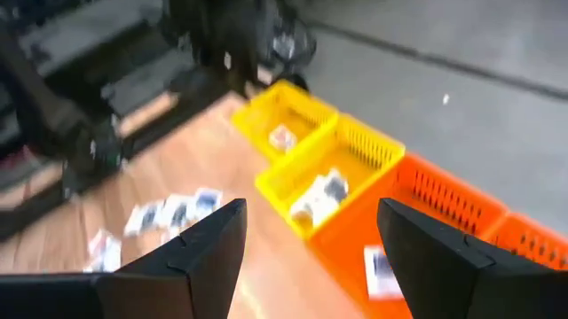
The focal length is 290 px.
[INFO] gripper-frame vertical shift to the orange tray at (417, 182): 83 millimeters down.
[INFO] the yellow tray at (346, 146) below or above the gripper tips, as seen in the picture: Above.
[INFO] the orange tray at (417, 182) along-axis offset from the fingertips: 200 millimeters.
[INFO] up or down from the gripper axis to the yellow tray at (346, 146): Down.
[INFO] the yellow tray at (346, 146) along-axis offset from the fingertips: 302 millimeters.
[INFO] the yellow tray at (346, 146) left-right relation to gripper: Right.
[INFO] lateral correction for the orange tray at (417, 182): Right.
